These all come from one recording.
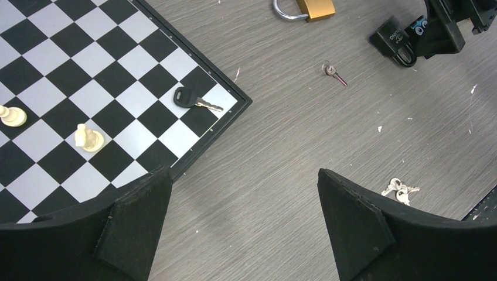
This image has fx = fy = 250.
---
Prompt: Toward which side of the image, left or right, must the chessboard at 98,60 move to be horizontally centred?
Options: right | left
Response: right

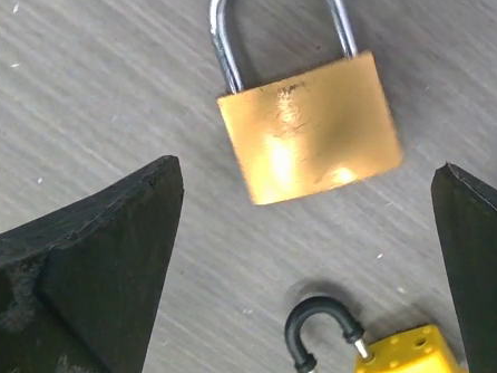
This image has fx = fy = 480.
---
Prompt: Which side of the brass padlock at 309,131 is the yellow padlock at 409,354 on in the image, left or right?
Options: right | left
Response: right

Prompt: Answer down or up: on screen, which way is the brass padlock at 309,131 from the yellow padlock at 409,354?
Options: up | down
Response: up

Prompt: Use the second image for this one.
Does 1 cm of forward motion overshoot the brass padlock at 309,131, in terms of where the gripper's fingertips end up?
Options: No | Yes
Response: No

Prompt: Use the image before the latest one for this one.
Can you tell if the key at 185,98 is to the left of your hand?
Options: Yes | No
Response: Yes

